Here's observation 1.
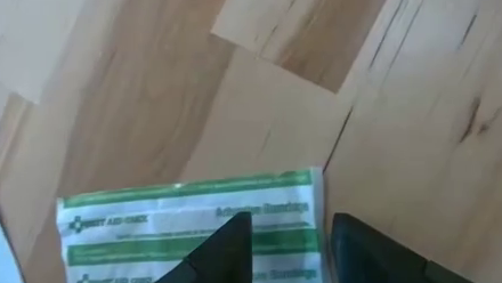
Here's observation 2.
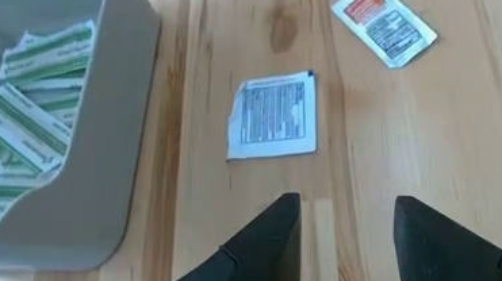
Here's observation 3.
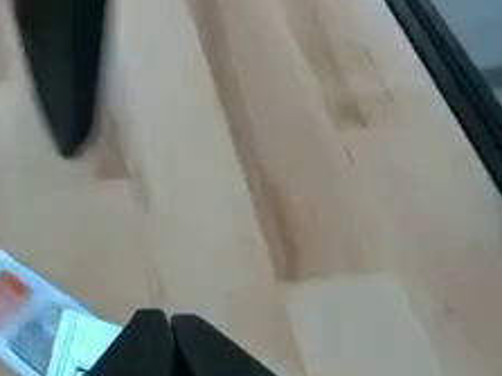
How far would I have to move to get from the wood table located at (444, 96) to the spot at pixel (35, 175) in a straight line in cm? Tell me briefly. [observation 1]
Somewhere around 13.2 centimetres.

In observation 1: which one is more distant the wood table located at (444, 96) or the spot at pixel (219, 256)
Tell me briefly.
Probably the wood table located at (444, 96).

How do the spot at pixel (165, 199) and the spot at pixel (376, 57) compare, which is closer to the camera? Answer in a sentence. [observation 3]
The spot at pixel (165, 199) is nearer.

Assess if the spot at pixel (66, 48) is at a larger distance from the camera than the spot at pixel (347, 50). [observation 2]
Yep

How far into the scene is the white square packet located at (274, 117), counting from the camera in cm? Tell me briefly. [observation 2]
About 24.8 centimetres from the camera.

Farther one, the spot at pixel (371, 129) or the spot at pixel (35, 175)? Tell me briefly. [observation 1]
Looks like the spot at pixel (35, 175).

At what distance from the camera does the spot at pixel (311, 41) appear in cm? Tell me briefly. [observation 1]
11.1 centimetres from the camera.

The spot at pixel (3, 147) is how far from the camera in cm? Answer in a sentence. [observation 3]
The camera is 28.8 centimetres from the spot at pixel (3, 147).

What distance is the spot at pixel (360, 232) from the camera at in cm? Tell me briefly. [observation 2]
Roughly 20.5 centimetres from the viewpoint.

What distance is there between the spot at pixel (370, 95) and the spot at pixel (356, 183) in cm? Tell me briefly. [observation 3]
About 5.4 centimetres.

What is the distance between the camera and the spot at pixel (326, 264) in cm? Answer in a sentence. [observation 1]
The camera is 10.7 centimetres from the spot at pixel (326, 264).

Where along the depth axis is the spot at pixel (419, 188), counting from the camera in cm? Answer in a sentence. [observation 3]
That's 29.9 centimetres.

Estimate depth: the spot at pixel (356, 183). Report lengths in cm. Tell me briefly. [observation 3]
29.7 centimetres, roughly.

